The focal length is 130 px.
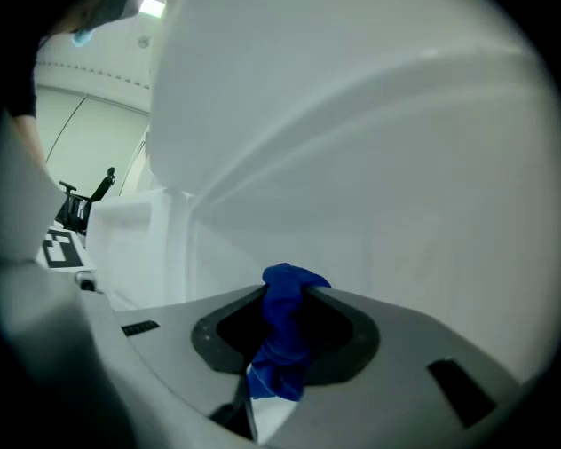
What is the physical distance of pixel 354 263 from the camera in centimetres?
14.8

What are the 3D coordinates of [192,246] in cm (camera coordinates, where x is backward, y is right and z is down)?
(-11.2, -8.3, 2.1)

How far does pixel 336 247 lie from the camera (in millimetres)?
159

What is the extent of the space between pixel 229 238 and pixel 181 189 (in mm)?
75

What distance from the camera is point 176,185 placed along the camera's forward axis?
0.390 ft

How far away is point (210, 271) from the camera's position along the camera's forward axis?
12.0cm

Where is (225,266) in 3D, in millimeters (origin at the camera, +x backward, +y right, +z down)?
(-132, -57, 44)

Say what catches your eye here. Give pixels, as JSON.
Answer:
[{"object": "cloth", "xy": [284, 344]}, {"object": "cabinet", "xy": [371, 157]}]

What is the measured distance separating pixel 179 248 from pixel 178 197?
2.18 inches

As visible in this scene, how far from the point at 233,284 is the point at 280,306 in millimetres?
71

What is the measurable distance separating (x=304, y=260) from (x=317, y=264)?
0.70 inches

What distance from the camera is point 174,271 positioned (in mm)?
107

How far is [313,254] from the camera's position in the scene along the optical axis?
0.564ft

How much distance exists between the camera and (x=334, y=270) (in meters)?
0.16

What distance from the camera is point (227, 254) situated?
0.14 metres
